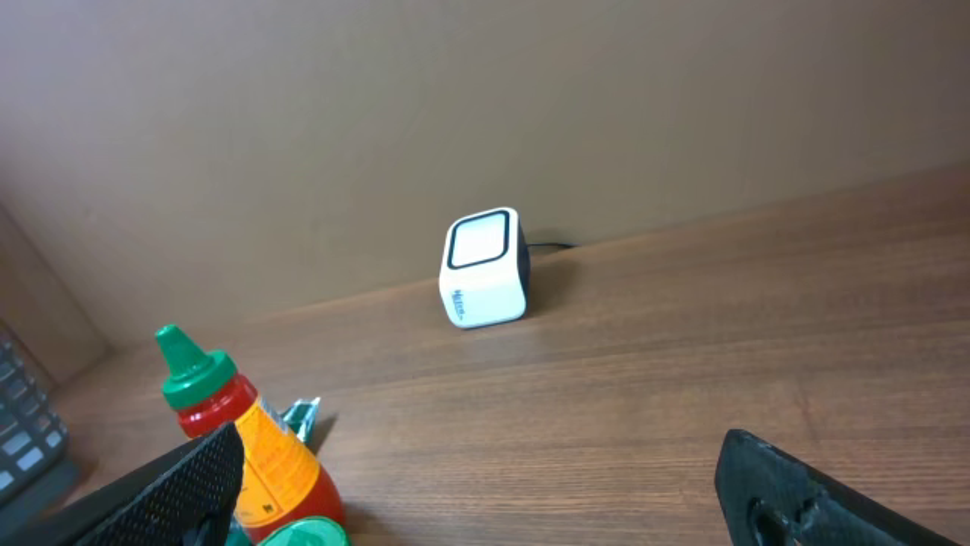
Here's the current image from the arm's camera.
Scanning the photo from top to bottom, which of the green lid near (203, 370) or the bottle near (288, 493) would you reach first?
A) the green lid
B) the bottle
A
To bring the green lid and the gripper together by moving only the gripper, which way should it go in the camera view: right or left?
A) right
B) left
B
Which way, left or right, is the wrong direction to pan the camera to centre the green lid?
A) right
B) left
A
